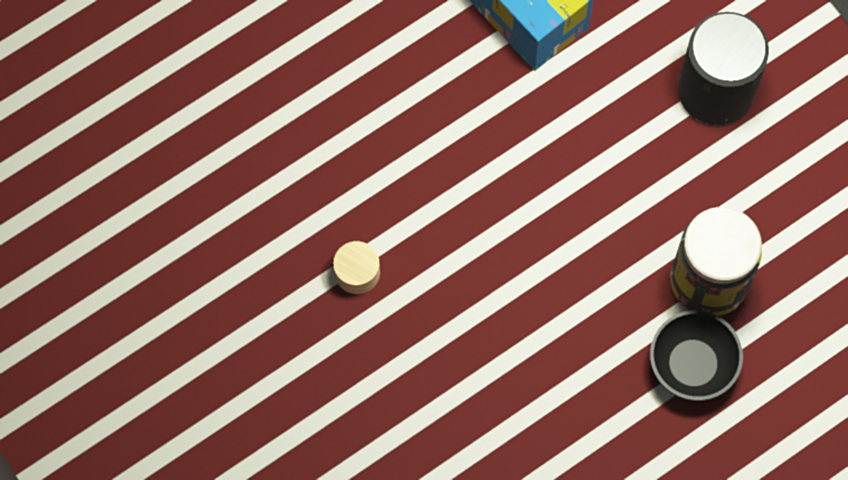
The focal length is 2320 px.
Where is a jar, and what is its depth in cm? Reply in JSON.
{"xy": [716, 261], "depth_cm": 206.1}
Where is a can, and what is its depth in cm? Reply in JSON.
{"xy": [722, 68], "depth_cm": 212.3}
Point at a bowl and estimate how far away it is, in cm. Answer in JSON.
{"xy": [696, 355], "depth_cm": 214.9}
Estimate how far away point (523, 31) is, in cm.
218.7
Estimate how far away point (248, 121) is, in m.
2.228
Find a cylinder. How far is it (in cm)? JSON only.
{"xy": [356, 267], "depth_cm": 215.1}
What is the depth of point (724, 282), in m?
2.065
